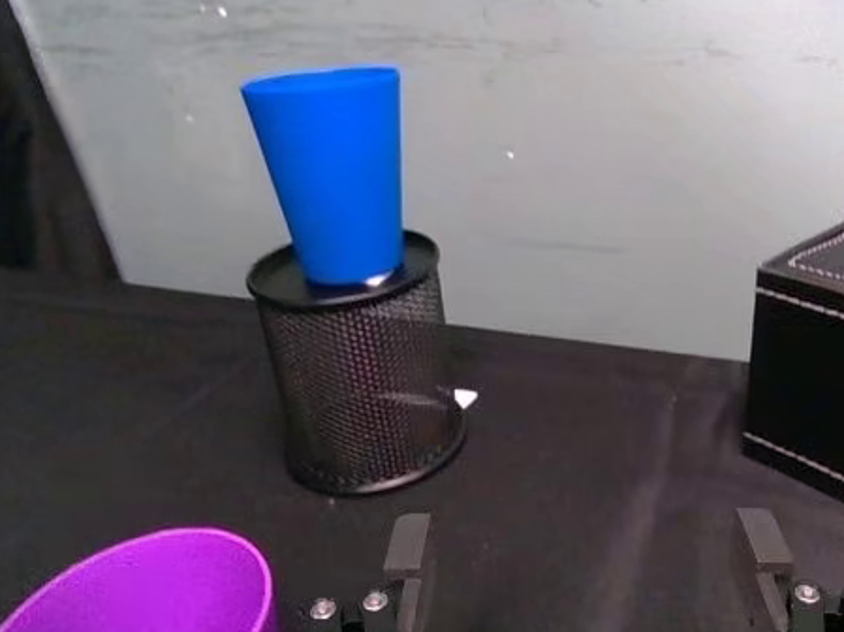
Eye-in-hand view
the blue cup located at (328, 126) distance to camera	10.9 inches
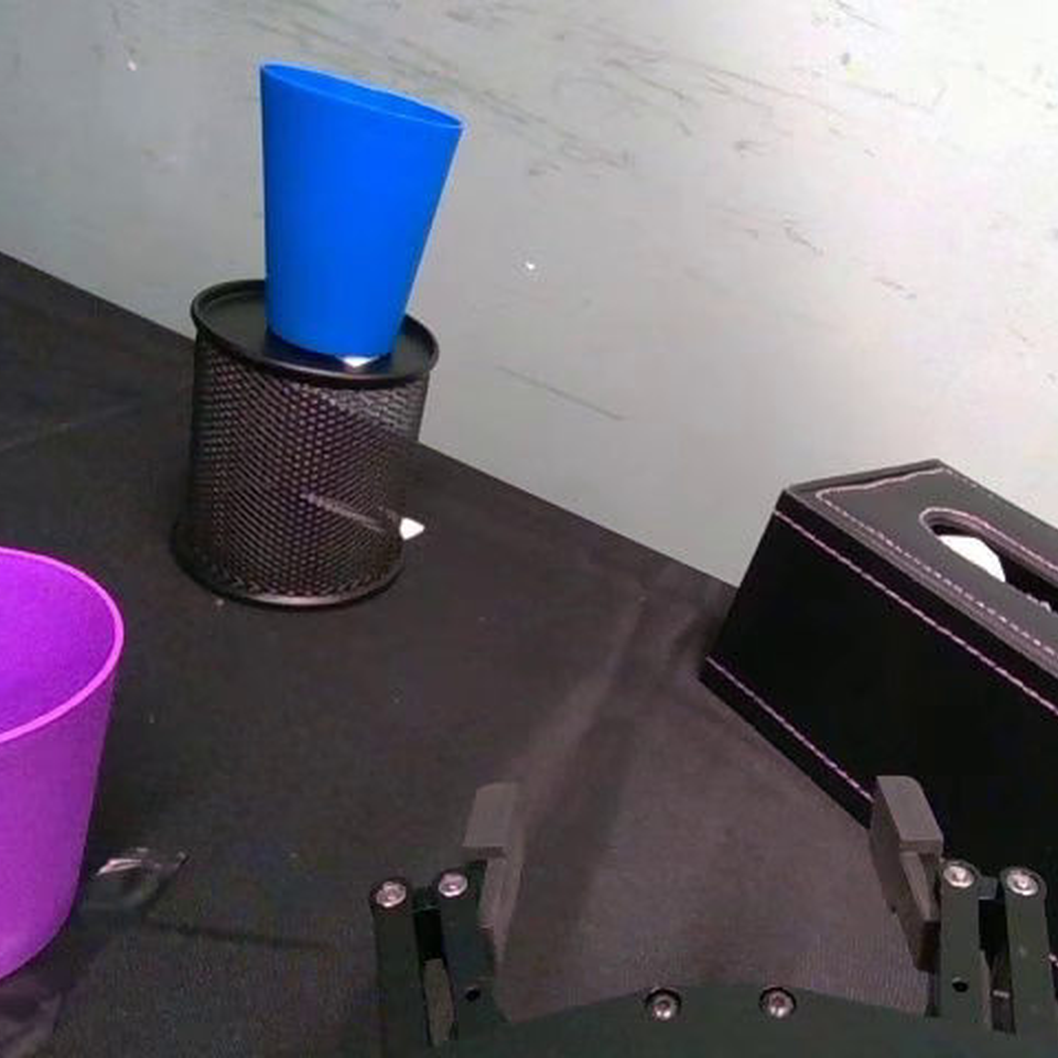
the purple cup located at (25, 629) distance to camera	7.5 inches
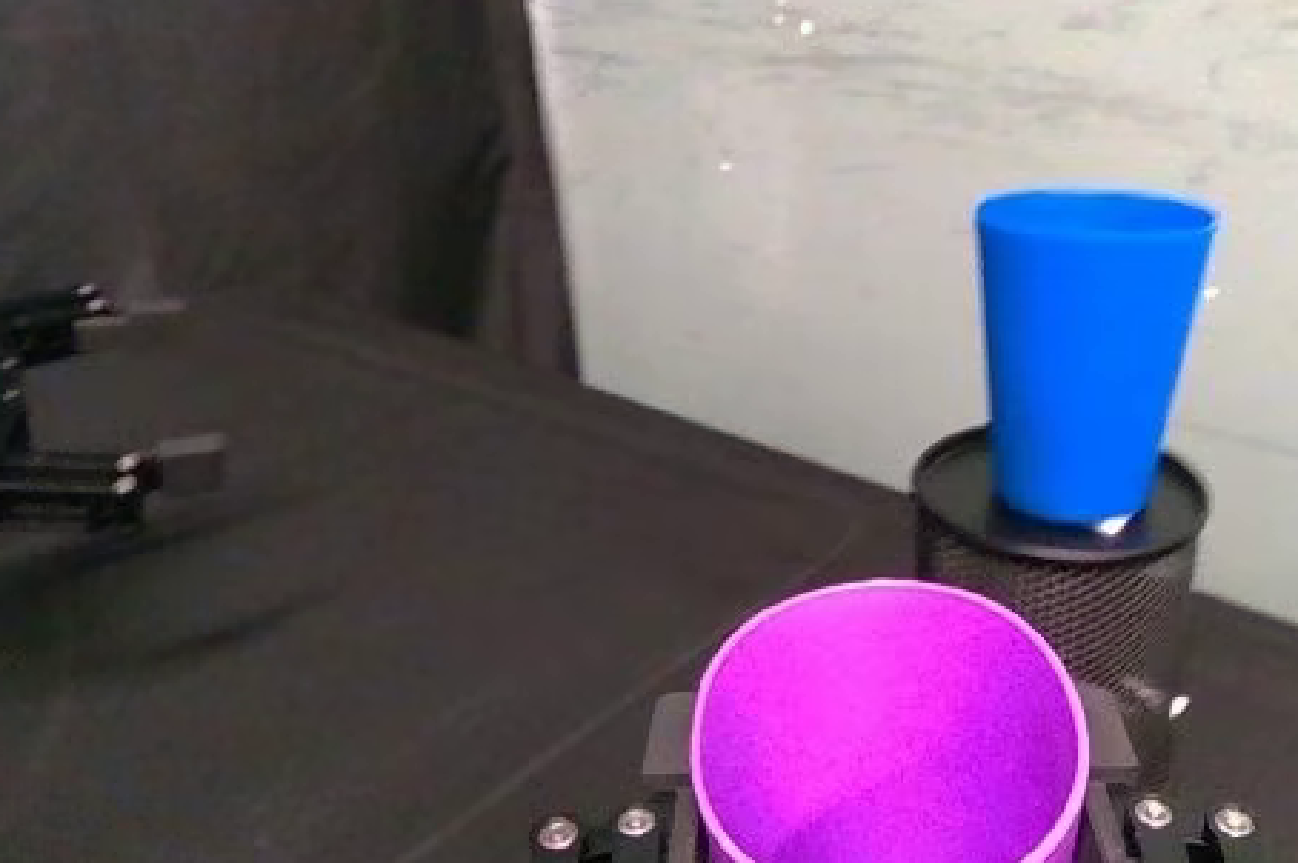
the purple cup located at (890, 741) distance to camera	6.8 inches
